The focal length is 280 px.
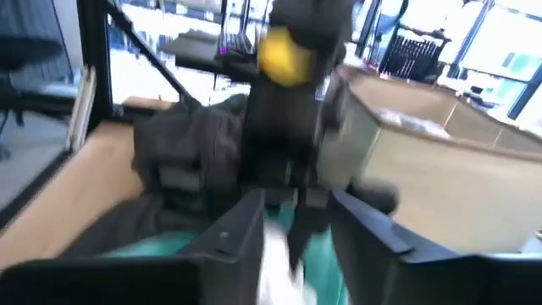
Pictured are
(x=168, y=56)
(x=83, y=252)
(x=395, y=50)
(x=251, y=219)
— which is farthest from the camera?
(x=395, y=50)

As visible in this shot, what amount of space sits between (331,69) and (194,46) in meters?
1.05

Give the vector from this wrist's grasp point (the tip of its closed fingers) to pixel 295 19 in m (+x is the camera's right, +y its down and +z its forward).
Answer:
(0.003, -0.106, 0.069)

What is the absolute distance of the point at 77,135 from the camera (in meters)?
0.49

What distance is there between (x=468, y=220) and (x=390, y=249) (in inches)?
16.10

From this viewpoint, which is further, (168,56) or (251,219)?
(168,56)

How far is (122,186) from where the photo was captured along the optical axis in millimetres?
425

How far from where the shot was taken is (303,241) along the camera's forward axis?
0.18m

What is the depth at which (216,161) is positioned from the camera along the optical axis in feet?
1.18

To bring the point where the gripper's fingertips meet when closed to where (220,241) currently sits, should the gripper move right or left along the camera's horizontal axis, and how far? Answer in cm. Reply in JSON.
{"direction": "left", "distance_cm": 2.3}

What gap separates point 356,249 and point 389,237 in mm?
15

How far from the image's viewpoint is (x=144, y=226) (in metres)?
0.32

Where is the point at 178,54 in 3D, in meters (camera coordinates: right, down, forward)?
(-0.353, -0.363, 1.000)

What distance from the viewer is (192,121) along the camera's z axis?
404 mm

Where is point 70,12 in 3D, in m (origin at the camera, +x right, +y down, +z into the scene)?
(-1.813, -1.258, 2.414)

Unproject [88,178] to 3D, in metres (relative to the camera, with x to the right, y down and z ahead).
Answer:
(-0.290, 0.038, 0.424)

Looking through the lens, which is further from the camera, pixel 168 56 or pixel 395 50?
pixel 395 50

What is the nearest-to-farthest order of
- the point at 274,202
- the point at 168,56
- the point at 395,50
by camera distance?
the point at 274,202 → the point at 168,56 → the point at 395,50

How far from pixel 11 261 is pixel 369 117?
1.409 feet

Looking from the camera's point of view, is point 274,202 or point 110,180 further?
point 110,180

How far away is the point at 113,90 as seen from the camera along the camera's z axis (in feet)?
1.87

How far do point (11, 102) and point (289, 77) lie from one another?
637mm

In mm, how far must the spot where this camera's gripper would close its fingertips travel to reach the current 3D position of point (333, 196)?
15

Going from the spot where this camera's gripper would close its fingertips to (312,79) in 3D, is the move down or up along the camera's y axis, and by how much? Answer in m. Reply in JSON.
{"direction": "up", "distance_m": 0.072}

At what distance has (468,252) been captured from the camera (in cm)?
41.4

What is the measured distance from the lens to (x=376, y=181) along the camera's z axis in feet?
1.14

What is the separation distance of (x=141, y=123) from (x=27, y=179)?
0.590 ft
